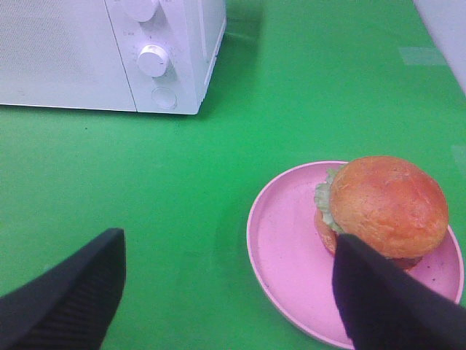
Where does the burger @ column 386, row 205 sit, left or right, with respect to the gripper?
Right

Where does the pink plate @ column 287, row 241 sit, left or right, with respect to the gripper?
Right

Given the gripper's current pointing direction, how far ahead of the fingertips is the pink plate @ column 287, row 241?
23.5 centimeters

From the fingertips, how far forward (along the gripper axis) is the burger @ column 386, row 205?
16.5 centimeters

